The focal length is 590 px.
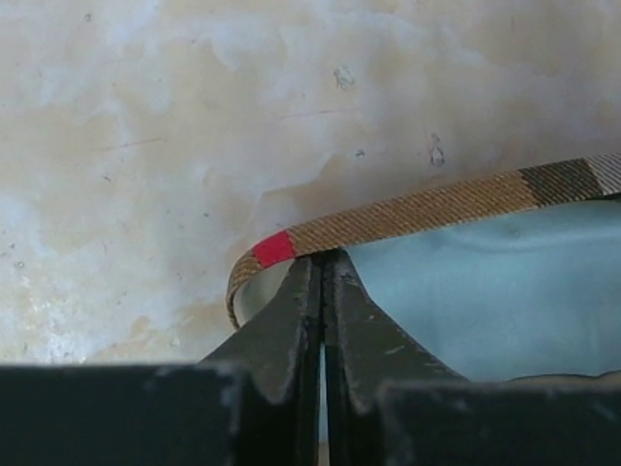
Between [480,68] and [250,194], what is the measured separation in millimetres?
86

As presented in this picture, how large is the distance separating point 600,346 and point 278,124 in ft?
0.39

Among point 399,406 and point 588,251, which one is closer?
point 399,406

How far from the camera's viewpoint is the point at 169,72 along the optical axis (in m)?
0.18

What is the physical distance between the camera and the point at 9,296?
18.7 centimetres

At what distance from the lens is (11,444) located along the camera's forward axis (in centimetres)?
3.3

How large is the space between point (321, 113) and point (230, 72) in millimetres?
32

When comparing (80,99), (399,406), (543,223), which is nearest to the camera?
(399,406)

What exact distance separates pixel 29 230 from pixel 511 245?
0.479 feet

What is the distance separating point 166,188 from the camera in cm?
18.6

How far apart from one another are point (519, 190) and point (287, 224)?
0.08 m

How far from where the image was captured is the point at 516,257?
165 millimetres

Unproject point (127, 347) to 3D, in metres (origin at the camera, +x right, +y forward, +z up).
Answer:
(-0.058, 0.189, -0.036)

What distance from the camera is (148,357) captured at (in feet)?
0.62

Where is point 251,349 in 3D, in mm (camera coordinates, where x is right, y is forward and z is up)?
(-8, 87, -17)

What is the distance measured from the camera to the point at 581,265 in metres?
0.17

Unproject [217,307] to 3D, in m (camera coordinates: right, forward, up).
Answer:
(-0.030, 0.190, -0.023)

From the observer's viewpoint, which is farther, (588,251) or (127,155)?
(127,155)

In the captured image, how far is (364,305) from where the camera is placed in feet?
0.34

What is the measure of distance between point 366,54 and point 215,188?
65 mm

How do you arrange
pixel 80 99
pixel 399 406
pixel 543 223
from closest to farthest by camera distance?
pixel 399 406 → pixel 543 223 → pixel 80 99

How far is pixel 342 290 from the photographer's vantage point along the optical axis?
0.11 metres

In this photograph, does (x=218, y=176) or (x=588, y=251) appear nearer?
(x=588, y=251)
